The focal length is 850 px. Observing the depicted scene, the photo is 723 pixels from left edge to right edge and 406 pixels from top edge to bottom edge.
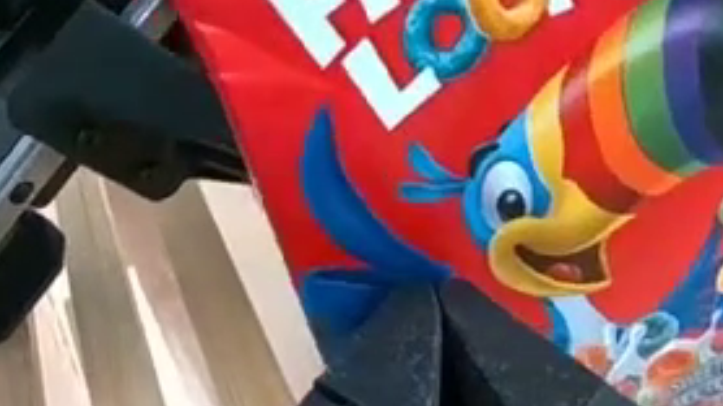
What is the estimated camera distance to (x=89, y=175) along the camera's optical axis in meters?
0.27

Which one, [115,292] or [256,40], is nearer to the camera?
[256,40]

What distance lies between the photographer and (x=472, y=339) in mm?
85

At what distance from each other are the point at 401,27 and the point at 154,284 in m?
0.15

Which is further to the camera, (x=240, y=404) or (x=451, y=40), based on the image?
(x=240, y=404)

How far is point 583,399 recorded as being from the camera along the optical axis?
7.2cm

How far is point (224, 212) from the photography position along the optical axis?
23.5cm

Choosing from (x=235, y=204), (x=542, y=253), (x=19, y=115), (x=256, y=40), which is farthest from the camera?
(x=235, y=204)

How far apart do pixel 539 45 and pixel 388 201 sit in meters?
0.03

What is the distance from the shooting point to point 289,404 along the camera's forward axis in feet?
0.59

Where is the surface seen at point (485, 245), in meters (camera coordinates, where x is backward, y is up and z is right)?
(-0.107, -0.005, 0.016)

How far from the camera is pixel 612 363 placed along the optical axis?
12.8 cm

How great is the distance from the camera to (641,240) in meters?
0.11

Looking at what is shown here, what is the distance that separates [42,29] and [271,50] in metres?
0.11

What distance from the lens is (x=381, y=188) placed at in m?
0.10

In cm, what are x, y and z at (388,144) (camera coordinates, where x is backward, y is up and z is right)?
(-9.5, 0.7, 0.3)

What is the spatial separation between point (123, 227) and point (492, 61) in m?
0.17

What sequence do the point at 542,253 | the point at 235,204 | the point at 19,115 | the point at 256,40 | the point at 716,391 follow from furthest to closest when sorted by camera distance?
the point at 235,204 → the point at 19,115 → the point at 716,391 → the point at 542,253 → the point at 256,40

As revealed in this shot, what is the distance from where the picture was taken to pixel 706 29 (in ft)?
0.31

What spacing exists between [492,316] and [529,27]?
3.2 cm

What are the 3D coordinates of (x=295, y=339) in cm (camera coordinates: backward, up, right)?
(-19.3, -3.1, -1.5)

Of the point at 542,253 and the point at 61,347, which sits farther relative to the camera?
the point at 61,347
